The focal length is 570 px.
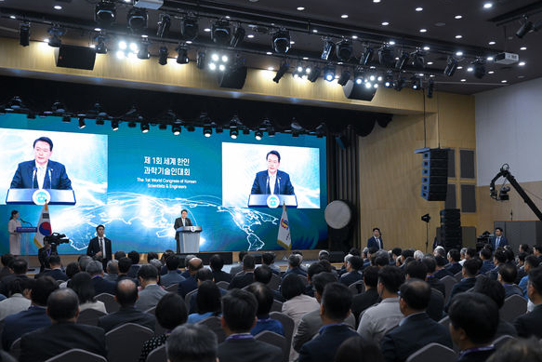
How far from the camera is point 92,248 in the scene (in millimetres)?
12143

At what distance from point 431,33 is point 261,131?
216 inches

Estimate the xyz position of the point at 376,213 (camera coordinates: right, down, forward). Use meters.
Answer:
(3.17, 0.97, 17.13)

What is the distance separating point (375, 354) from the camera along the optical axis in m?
1.93

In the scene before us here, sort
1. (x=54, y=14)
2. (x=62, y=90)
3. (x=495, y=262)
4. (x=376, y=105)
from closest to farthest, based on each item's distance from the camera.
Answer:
1. (x=495, y=262)
2. (x=54, y=14)
3. (x=62, y=90)
4. (x=376, y=105)

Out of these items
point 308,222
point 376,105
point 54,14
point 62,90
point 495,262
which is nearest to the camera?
point 495,262

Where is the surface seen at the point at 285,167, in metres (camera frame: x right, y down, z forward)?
(0.45, -0.40, 17.47)

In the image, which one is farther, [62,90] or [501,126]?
[501,126]

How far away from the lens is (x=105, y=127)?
15349 mm

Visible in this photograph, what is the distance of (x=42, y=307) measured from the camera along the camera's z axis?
4.03m

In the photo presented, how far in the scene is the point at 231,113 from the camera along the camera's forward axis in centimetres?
1488

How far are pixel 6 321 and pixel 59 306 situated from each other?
2.80ft

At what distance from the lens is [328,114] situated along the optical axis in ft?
52.9

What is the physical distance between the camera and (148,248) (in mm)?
15476

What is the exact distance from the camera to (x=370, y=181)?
17.5 metres

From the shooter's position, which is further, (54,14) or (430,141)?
(430,141)

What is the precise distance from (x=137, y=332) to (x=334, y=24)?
29.7 ft

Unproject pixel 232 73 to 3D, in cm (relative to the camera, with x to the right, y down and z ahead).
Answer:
(-87, -245, 1316)

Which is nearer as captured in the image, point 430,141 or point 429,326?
point 429,326

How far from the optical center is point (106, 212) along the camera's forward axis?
1502 centimetres

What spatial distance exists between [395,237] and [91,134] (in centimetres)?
900

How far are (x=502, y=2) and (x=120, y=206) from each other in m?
10.3

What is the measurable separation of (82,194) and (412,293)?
12687mm
